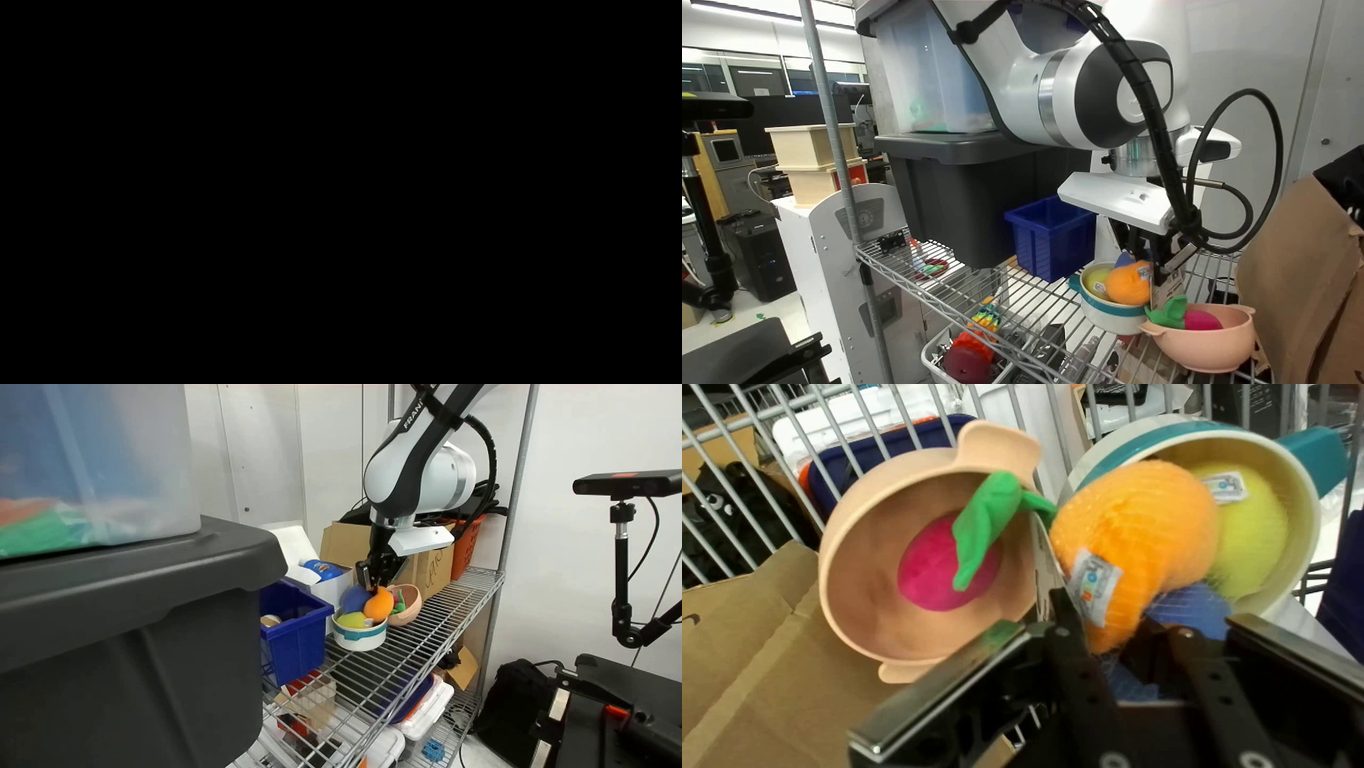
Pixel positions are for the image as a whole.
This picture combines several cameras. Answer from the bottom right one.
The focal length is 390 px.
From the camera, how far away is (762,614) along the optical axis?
0.652 feet

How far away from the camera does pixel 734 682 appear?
17.5cm

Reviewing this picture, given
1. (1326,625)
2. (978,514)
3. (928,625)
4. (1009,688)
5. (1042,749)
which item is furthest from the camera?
(1326,625)

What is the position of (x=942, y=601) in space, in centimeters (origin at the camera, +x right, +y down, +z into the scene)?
(-4.7, 1.5, 22.6)

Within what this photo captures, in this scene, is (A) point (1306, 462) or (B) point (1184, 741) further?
(A) point (1306, 462)

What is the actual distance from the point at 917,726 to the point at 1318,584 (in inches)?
12.30

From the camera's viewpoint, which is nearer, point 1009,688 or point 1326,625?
point 1009,688

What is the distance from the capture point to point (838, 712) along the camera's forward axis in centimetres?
21.9

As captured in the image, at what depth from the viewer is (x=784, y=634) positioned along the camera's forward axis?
0.671 feet

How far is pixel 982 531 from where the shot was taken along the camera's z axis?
16.8cm

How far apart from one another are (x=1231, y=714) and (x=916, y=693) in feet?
0.231

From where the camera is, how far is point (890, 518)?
195 mm

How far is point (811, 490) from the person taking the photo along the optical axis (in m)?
0.603

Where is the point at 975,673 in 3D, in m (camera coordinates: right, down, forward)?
(-0.012, 0.025, 0.102)

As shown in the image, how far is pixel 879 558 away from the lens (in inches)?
8.07

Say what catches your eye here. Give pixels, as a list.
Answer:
- pink bowl (857, 545)

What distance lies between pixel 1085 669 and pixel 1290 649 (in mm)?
61

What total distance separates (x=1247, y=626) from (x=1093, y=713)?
0.072m
